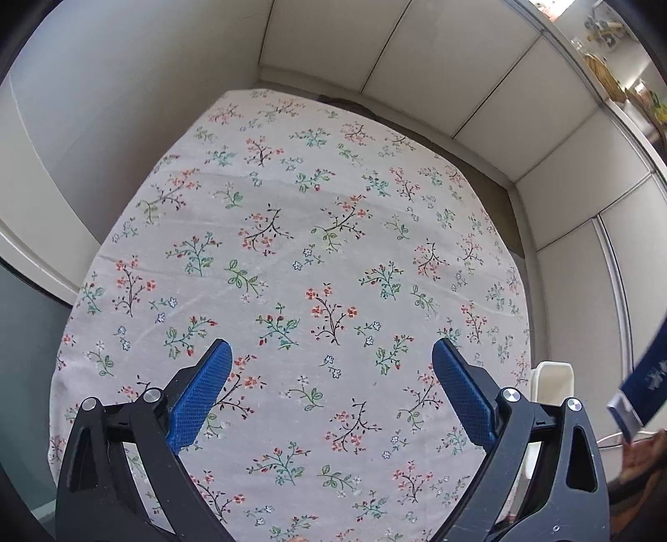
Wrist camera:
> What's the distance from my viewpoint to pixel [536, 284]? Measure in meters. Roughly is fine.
Estimated at 0.76m.
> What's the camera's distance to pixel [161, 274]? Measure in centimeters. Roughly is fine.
Pixel [161, 274] sits about 20cm away.
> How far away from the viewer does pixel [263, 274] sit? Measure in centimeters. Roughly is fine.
Looks like 24cm.
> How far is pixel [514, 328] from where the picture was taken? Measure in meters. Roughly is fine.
Roughly 0.33m from the viewpoint.
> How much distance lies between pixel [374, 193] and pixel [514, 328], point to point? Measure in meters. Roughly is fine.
About 0.30m apart.
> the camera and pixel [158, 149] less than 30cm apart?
No.
